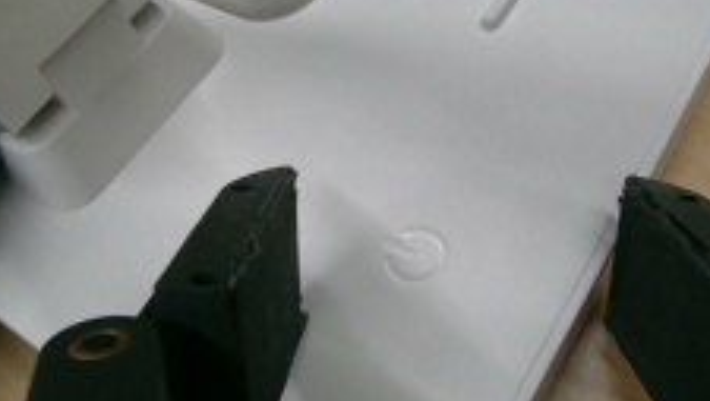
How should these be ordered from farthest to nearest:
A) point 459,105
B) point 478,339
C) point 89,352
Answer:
point 459,105, point 478,339, point 89,352

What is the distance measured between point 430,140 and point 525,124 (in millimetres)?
15

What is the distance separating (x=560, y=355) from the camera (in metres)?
0.089

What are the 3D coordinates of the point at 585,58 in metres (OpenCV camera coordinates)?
(0.038, -0.023, 0.109)

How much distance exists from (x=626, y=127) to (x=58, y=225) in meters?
0.091

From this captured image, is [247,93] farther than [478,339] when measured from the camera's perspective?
Yes

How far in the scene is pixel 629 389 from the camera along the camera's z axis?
0.103 m

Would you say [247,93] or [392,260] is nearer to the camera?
[392,260]

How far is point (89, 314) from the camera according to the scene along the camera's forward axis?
104 millimetres

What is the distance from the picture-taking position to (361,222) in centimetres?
10.1

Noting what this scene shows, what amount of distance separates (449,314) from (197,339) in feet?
0.118

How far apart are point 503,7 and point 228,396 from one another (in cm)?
8.4

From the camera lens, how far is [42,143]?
4.16 inches

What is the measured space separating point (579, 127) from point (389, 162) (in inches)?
1.15

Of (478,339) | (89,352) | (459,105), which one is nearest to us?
(89,352)

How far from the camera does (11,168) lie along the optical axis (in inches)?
4.49

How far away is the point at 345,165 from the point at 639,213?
45mm

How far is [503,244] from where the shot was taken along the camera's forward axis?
0.095 meters

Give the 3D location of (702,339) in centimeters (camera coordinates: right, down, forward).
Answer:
(3.7, 1.5, 7.0)

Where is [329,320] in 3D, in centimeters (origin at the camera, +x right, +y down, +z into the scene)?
(-0.3, 1.7, 9.6)

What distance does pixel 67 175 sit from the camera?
0.111m

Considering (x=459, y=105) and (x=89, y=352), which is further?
(x=459, y=105)

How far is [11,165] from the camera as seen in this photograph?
113 millimetres
